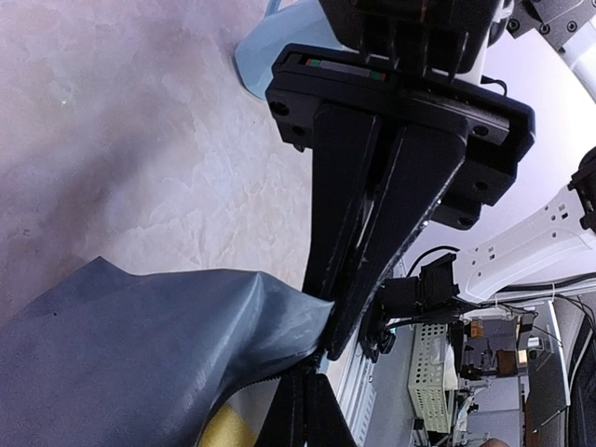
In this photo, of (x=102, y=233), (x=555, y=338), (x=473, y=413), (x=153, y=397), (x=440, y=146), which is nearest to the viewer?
(x=153, y=397)

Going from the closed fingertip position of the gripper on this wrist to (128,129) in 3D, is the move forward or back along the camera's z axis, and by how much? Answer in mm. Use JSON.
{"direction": "forward", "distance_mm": 58}

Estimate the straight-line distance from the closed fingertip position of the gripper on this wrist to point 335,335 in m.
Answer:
0.019

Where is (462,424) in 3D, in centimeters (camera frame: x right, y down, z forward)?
(162.5, 198.9, 257.4)

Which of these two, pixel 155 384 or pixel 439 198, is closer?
pixel 155 384

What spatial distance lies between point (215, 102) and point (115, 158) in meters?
0.098

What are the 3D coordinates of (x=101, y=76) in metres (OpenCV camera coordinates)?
(-0.102, -0.076, 0.137)

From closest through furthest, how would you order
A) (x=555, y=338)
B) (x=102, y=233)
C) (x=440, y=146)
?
(x=440, y=146) < (x=102, y=233) < (x=555, y=338)

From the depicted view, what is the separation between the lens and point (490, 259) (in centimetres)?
35.4

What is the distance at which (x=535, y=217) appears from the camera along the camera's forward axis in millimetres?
316

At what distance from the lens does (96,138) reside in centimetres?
13.5

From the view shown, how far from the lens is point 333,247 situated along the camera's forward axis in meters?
0.098

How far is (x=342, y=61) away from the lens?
0.109 m

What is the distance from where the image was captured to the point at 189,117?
19.5 centimetres

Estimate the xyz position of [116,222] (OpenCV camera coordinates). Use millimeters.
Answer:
(-88, -1, 143)

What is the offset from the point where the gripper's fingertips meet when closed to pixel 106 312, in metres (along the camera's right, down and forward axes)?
(-0.068, -0.020, 0.004)

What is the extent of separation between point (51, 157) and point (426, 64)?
0.145m

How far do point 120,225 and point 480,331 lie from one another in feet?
14.153

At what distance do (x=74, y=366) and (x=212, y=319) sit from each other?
0.051 metres

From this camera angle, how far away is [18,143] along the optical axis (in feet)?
0.323

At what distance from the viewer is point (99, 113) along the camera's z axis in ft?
0.448

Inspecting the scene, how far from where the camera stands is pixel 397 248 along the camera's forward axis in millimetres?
94

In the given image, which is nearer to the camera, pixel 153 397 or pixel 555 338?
pixel 153 397

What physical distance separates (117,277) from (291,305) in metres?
0.086

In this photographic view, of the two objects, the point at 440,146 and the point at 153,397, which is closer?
the point at 153,397

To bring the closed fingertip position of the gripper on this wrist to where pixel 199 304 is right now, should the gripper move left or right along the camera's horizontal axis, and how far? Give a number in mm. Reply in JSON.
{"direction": "left", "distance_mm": 29}

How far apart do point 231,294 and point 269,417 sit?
3.4 cm
